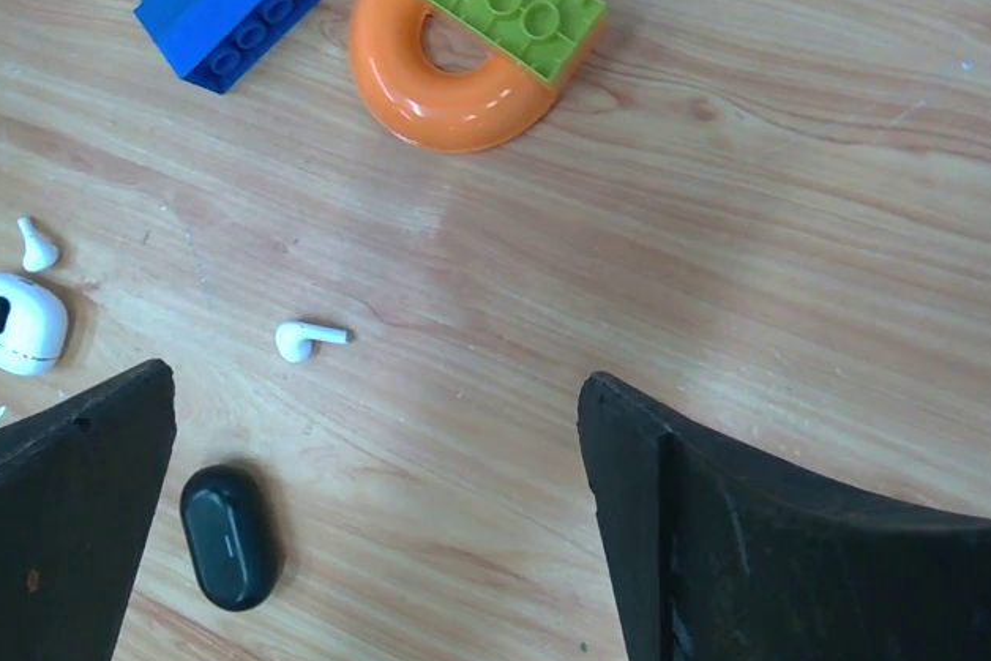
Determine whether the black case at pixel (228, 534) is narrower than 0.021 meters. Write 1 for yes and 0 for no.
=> 0
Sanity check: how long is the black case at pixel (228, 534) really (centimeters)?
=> 6.6 centimeters.
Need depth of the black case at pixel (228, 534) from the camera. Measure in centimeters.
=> 29.8 centimeters.
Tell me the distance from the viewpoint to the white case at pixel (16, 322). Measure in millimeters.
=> 324 millimeters.
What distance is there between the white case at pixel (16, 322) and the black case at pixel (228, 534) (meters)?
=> 0.145 meters.
